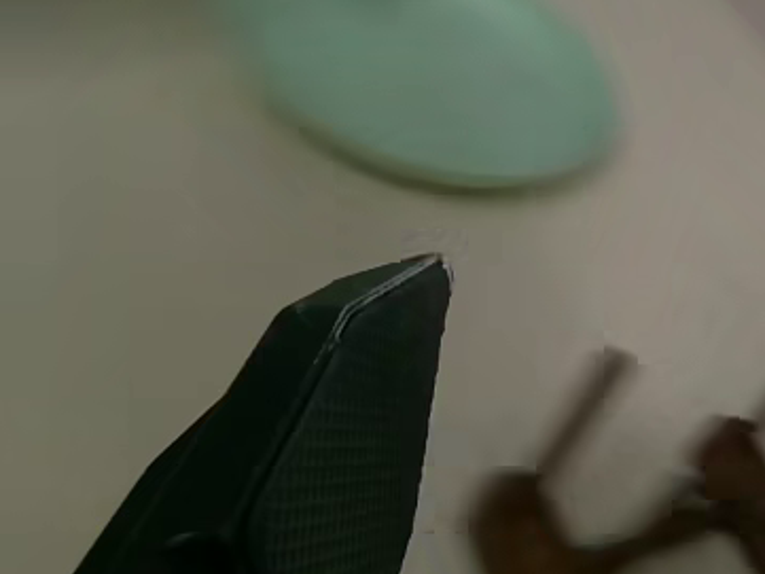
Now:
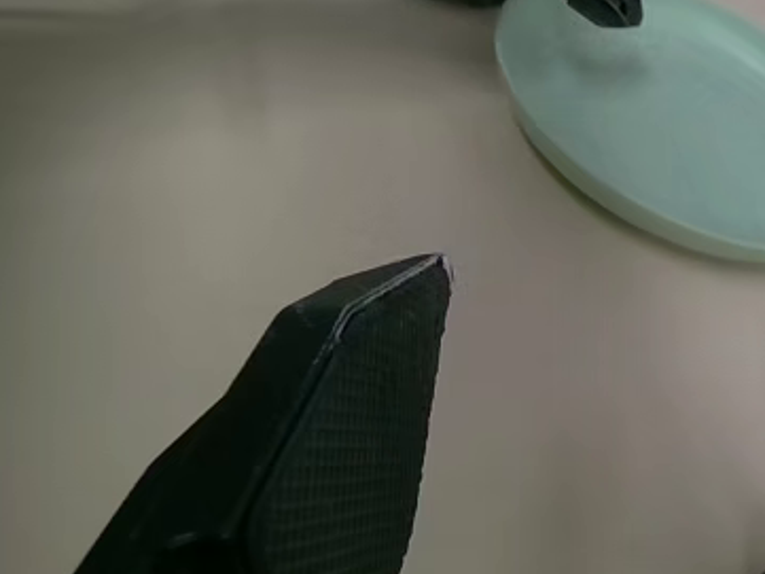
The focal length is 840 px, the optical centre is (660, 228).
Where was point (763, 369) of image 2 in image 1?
[500, 299]
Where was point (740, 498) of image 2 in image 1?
[462, 411]
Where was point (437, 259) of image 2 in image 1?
on the gripper
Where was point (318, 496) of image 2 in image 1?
on the gripper
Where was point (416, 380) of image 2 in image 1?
on the gripper
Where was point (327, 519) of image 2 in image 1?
on the gripper
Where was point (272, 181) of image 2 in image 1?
out of view
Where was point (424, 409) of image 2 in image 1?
on the gripper
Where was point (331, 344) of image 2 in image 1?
on the gripper
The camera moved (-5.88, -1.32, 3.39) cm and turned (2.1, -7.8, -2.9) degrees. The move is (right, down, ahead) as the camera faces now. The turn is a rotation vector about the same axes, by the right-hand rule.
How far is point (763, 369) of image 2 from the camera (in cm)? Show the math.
Same point in image 1: (500, 299)
Lens distortion: small
With the camera's turn undone = (500, 299) rotated by (-2.1, 7.8, 2.9) degrees = (612, 323)
Shift in x = 612 - 763 = -151 px
Pixels from centre = 612 - 660 = -48 px
Depth = (focal length * move right - pixels from centre * move ahead) / shift = (840 * (-5.88) - (-48) * 3.39) / (-151) = (-4939.2 - (-162.72)) / (-151) = -4776.48 / (-151) = 31.6 cm
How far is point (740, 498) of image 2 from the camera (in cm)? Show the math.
Same point in image 1: (462, 411)
Lens distortion: small
With the camera's turn undone = (462, 411) rotated by (-2.1, 7.8, 2.9) degrees = (569, 432)
Shift in x = 569 - 740 = -171 px
Pixels from centre = 569 - 660 = -91 px
Depth = (focal length * move right - pixels from centre * move ahead) / shift = (840 * (-5.88) - (-91) * 3.39) / (-171) = (-4939.2 - (-308.49)) / (-171) = -4630.71 / (-171) = 27.1 cm
